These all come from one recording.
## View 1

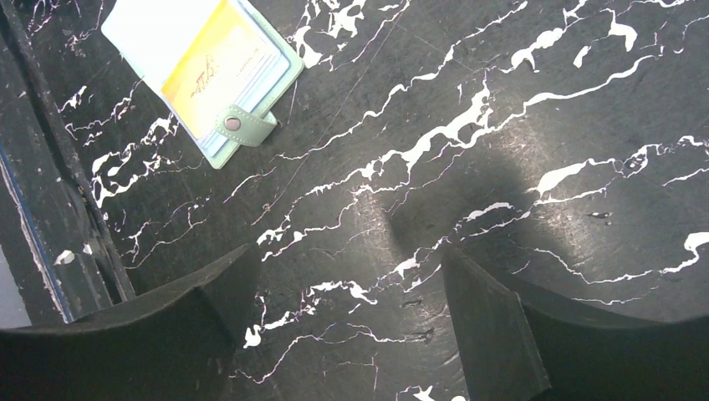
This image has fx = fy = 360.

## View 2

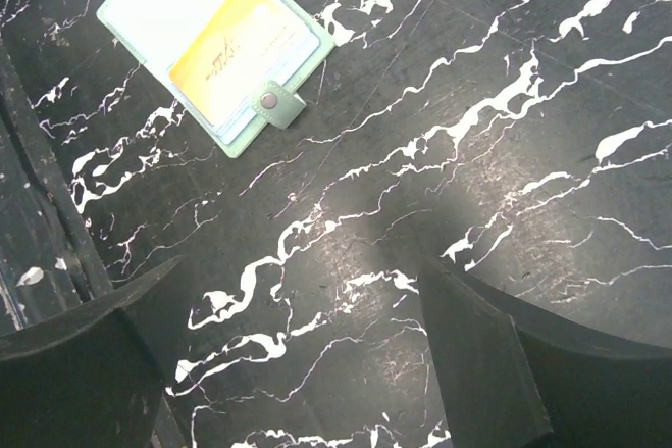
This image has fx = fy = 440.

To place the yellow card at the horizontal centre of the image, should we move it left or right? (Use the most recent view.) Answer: Right
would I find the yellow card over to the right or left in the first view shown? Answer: Left
